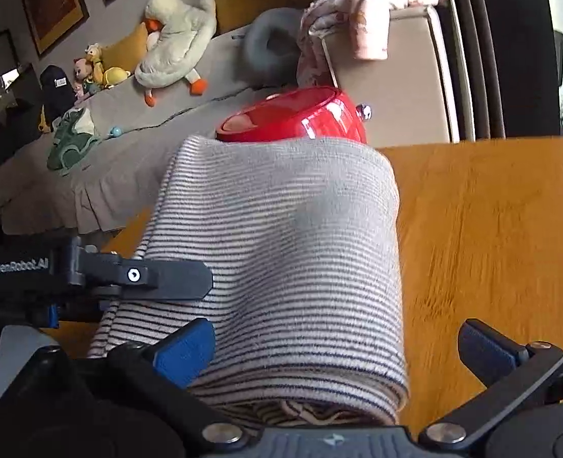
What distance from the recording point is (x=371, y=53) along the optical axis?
66.8 centimetres

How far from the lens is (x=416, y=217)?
0.912ft

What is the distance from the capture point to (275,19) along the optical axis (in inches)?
50.00

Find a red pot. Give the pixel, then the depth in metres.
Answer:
(294, 116), 0.540 metres

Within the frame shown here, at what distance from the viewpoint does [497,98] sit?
851 mm

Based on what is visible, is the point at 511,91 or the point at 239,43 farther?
the point at 239,43

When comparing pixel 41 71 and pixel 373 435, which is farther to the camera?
pixel 41 71

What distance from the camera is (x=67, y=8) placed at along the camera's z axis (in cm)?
191.3

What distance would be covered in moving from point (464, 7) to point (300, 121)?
59.0 cm

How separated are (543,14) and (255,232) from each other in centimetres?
128.8

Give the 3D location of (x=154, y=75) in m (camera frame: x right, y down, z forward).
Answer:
(-0.607, -0.705, 1.603)

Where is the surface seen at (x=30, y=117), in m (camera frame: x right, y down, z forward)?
(-1.895, -0.810, 2.295)

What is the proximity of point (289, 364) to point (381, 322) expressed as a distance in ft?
0.133

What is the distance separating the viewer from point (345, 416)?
4.95 inches

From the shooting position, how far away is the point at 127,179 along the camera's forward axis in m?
1.225

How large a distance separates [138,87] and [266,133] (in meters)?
1.538

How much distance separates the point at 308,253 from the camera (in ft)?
0.565

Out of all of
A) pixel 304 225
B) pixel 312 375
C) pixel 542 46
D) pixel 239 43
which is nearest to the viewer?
pixel 312 375
